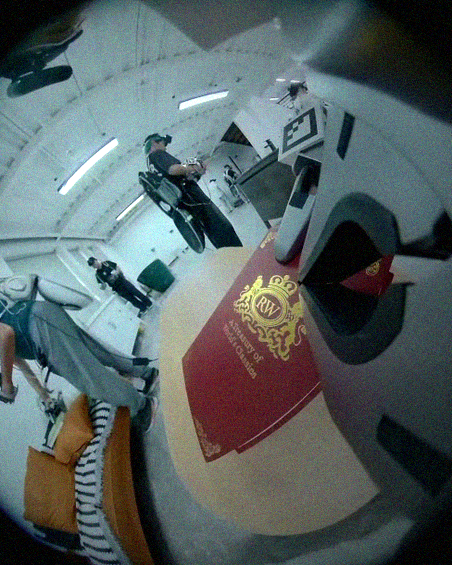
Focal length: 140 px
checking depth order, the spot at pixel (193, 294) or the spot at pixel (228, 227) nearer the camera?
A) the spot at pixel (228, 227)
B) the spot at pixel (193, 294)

B)

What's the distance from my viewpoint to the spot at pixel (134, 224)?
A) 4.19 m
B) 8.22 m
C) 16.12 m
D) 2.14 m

A)

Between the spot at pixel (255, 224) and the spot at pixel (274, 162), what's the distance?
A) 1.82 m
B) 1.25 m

B)

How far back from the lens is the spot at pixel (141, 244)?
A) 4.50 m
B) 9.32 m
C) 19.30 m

A)

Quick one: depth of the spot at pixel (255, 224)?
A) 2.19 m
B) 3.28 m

A)

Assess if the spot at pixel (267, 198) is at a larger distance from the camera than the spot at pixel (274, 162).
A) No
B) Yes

B)

